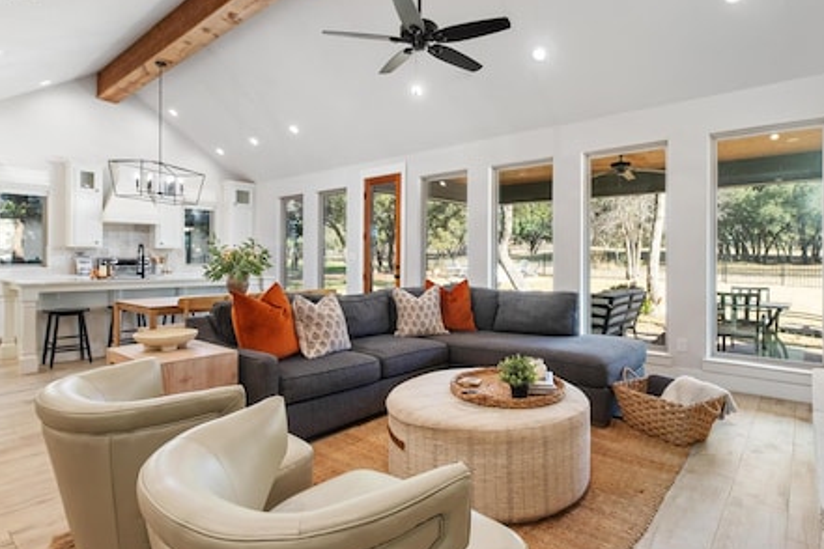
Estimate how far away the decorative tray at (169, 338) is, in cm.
258.4
